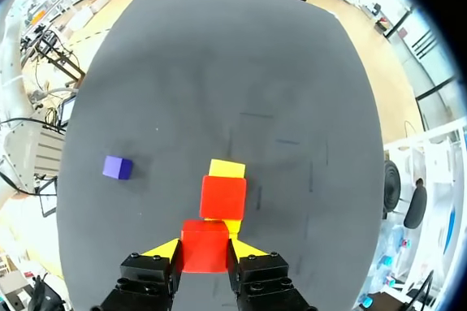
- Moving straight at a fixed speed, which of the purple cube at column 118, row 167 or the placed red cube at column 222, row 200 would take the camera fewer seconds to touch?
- The placed red cube.
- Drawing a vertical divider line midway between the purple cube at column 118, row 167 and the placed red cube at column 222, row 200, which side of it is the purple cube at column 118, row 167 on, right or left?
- Left.
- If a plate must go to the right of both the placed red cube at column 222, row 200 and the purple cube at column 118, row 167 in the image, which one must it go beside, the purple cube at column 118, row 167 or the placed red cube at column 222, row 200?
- The placed red cube.
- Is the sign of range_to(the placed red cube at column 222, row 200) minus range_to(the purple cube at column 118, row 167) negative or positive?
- Negative.
